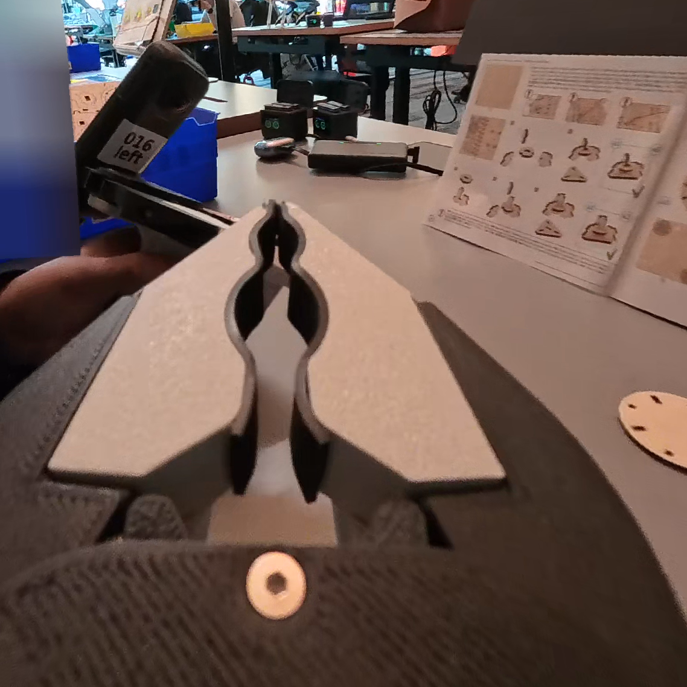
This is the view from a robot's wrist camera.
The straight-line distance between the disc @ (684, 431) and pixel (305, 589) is 28.6 cm.
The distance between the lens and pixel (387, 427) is 7.6 cm.
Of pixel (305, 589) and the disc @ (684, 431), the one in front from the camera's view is pixel (305, 589).
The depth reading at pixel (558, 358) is 33.3 cm.
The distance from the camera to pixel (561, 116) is 39.2 cm.
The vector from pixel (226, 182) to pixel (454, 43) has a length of 162.9 cm.
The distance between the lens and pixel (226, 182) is 60.5 cm.
